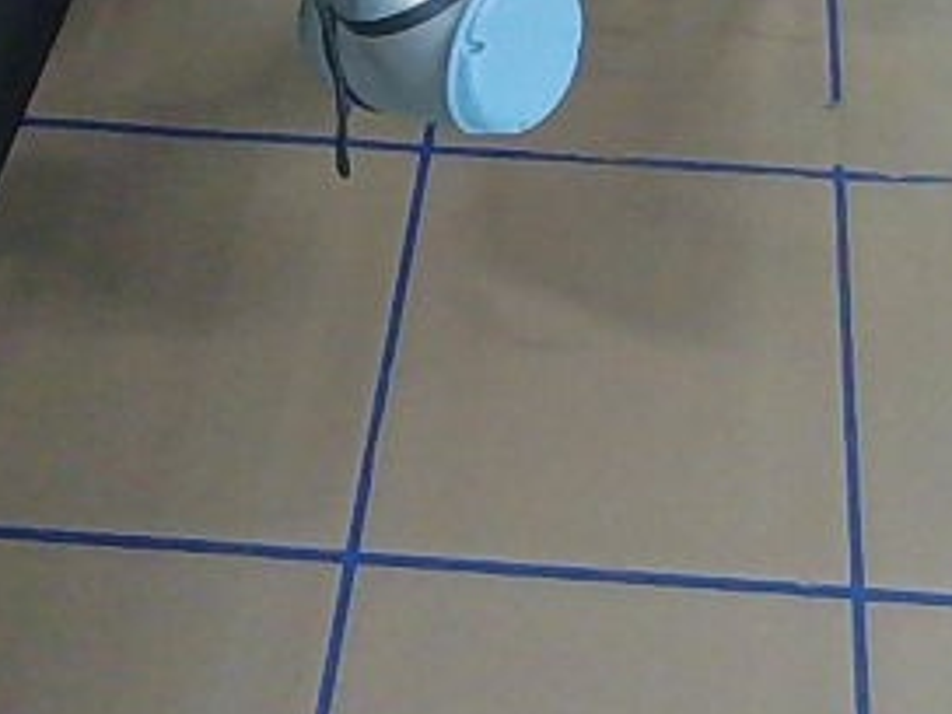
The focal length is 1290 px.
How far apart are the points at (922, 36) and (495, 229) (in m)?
0.493
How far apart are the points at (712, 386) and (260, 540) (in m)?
0.391
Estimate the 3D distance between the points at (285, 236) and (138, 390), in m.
0.188
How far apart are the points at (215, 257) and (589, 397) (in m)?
0.371
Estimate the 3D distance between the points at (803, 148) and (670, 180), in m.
0.138
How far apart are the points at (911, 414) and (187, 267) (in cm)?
65.4
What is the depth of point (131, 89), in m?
1.293
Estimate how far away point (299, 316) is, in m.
1.147
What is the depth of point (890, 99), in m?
1.287
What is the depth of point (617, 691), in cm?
96.0
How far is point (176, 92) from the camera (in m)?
1.296
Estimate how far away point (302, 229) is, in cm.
119.6
